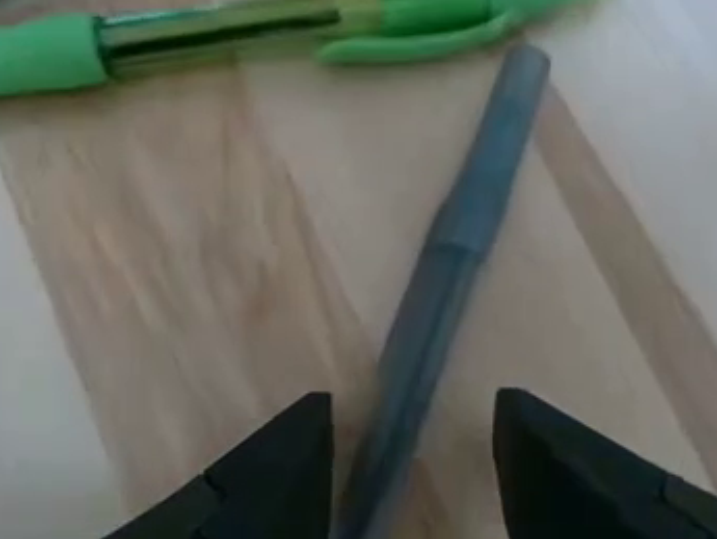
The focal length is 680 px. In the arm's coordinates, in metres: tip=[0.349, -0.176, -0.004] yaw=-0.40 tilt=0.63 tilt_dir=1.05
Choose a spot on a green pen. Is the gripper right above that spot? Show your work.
Green pen: at (225, 40)
Going straight down, the gripper lands at: (415, 425)
Gap right in the image ≈ -0.034 m
Gap up in the image ≈ 0.068 m
Image right, in the arm's axes = (cos(yaw), sin(yaw)) = (cos(-0.40), sin(-0.40)) = (0.921, -0.389)
Image up, in the arm's axes = (-sin(yaw), cos(yaw)) = (0.389, 0.921)
Move = gap right × image right + gap up × image up = -0.034 × (0.921, -0.389) + 0.068 × (0.389, 0.921) = (-0.005, 0.076) m
New position = tip + move = (0.349, -0.176) + (-0.005, 0.076) = (0.344, -0.100) m
Distance to move = √((-0.005)² + 0.076²) = 0.076 m
Lined up (within 0.02 m)? 0.076 ≥ 0.02, so no
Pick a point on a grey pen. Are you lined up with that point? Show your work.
Grey pen: at (445, 281)
Going straight down, the gripper lands at: (415, 425)
Gap right in the image ≈ 0.006 m
Gap up in the image ≈ 0.025 m
Image right, in the arm's axes = (cos(yaw), sin(yaw)) = (cos(-0.40), sin(-0.40)) = (0.921, -0.389)
Image up, in the arm's axes = (-sin(yaw), cos(yaw)) = (0.389, 0.921)
Move = gap right × image right + gap up × image up = 0.006 × (0.921, -0.389) + 0.025 × (0.389, 0.921) = (0.015, 0.021) m
New position = tip + move = (0.349, -0.176) + (0.015, 0.021) = (0.364, -0.155) m
Distance to move = √(0.015² + 0.021²) = 0.026 m
Lined up (within 0.02 m)? 0.026 ≥ 0.02, so no
